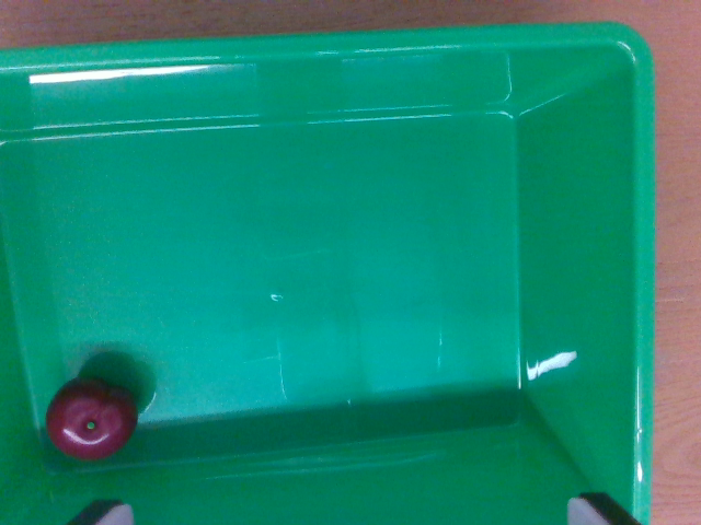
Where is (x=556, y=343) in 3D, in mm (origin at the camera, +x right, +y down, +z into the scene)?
(129, 47, 430)

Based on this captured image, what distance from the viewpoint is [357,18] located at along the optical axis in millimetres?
432

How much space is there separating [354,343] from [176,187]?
16.0 cm

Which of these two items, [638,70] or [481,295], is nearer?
[638,70]

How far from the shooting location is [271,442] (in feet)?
1.555

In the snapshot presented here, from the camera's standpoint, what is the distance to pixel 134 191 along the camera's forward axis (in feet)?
1.447

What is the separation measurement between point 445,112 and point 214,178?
159mm

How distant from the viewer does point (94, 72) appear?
0.324 meters

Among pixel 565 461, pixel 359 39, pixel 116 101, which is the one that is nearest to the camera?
pixel 359 39

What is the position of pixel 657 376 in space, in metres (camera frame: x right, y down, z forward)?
(0.220, 0.078, 0.492)

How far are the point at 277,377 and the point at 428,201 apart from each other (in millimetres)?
161

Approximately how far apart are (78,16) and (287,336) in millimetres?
242

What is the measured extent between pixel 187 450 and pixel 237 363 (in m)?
0.070

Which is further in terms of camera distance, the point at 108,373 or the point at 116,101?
the point at 108,373

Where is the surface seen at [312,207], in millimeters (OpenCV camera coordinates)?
(-29, -43, 451)

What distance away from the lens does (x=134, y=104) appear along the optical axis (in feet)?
1.314

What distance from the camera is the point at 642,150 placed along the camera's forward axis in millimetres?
328

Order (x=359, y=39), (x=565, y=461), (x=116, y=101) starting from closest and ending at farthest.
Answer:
1. (x=359, y=39)
2. (x=116, y=101)
3. (x=565, y=461)

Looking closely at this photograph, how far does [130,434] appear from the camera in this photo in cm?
42.8

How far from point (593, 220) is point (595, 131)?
48 millimetres

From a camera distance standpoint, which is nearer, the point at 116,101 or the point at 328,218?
the point at 116,101

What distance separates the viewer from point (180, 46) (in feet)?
0.986

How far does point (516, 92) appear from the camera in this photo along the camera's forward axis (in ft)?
1.348
